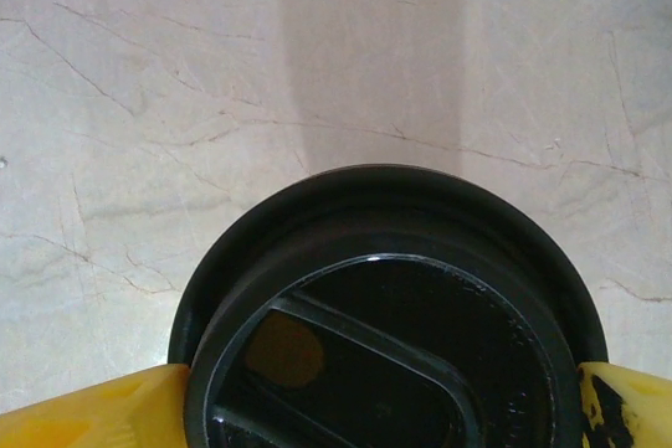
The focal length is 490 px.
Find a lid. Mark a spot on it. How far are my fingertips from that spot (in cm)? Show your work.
Where the fingertips would meet: pixel (383, 390), depth ≈ 9.3 cm
Lid: pixel (383, 334), depth ≈ 8.5 cm
Forward = object depth - fingertip depth = 8.5 - 9.3 = -0.8 cm
Right of the fingertips ≈ 0.0 cm
Down from the fingertips ≈ -1.3 cm
Straight-line distance = √(forward² + right² + down²) = √((-0.8)² + 0.0² + (-1.3)²) = 1.5 cm
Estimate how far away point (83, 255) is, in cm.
21.2
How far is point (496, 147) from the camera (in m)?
0.20
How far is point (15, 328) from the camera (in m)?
0.22
